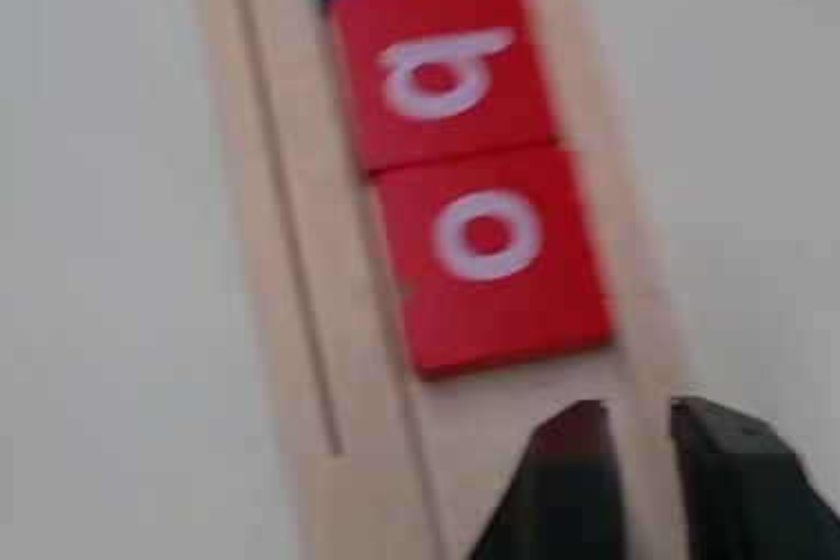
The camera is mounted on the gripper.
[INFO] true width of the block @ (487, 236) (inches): 1.2
